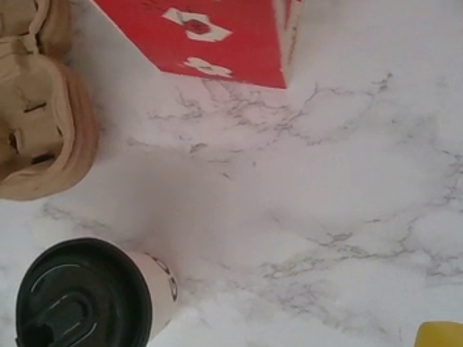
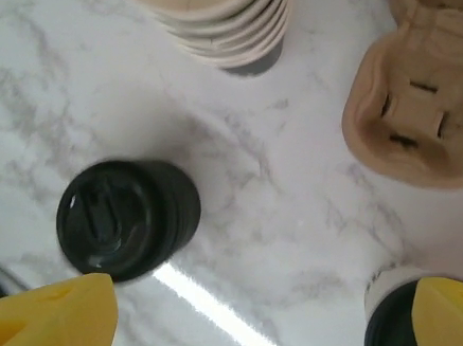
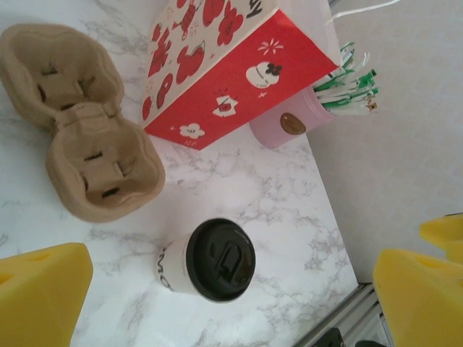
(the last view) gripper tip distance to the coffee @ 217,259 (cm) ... 20
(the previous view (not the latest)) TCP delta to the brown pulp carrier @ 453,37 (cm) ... right by 13; up by 1; forward by 22
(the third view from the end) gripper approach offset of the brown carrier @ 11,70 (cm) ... 32
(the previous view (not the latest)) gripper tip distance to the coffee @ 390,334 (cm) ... 18
